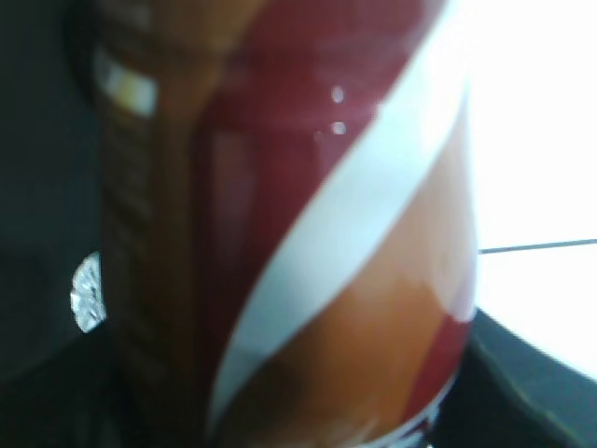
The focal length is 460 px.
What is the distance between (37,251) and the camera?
21.7cm

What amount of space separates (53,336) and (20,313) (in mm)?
23

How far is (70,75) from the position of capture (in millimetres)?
254

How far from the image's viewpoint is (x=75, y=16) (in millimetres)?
258

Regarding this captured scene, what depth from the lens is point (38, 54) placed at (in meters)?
0.23

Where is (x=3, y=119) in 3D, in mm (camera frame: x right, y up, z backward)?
(-134, 39, -207)

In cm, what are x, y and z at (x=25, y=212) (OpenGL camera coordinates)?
(-12.6, -0.2, -21.2)

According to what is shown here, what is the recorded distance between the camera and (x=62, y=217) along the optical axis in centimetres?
23.3

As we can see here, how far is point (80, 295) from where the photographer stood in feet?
0.78

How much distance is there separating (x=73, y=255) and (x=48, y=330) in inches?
1.58

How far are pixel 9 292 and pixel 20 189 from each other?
0.05 m

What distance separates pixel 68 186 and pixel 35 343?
79 millimetres

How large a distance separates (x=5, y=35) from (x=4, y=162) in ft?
0.20

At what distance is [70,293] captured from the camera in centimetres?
23.6

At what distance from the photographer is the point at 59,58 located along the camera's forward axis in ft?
0.81

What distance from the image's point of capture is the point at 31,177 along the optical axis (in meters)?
0.22

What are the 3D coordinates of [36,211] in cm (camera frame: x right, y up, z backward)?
(-12.5, -0.2, -21.8)
